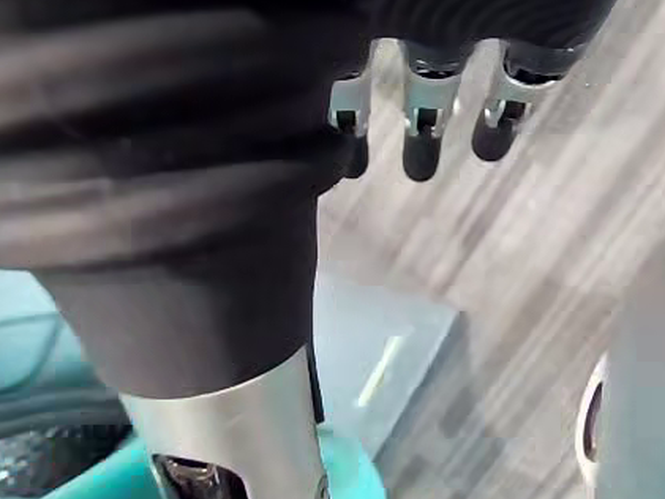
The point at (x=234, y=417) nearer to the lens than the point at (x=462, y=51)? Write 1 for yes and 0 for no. 1
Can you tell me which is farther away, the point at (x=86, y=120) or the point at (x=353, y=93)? point at (x=353, y=93)
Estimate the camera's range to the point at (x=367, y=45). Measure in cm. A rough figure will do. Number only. 7
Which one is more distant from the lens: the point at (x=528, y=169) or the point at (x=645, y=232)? point at (x=528, y=169)
